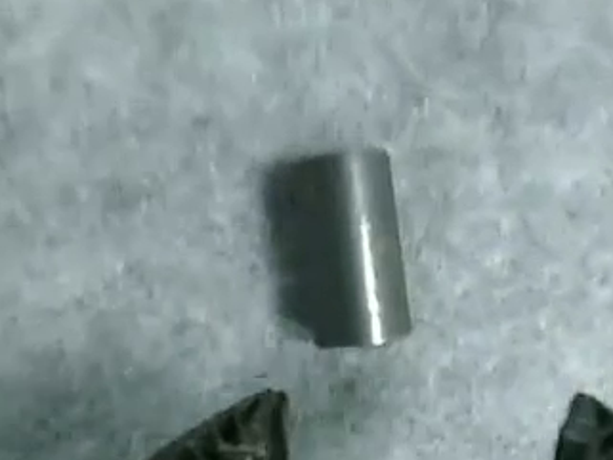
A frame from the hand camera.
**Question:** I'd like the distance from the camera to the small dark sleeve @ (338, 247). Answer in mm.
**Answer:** 148 mm

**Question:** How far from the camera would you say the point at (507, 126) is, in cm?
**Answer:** 16.0 cm

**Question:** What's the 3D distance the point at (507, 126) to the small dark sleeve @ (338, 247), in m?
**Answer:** 0.041 m

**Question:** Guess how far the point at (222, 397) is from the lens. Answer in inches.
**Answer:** 6.4 in

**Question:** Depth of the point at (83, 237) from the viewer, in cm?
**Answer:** 16.3 cm

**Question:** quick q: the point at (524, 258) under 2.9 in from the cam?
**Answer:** No

